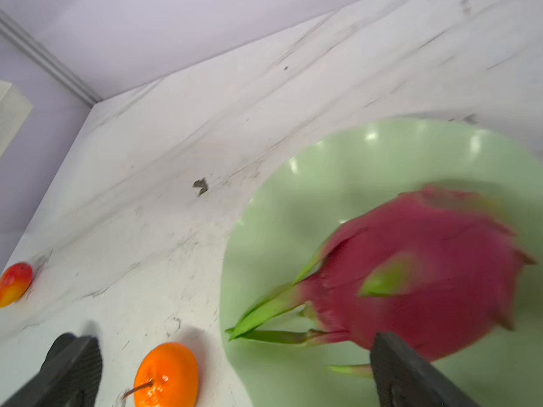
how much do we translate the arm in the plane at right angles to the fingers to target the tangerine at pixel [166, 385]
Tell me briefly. Just 5.5 centimetres left and 17.2 centimetres down.
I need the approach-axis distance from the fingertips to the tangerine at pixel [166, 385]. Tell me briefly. Still 8.9 centimetres.
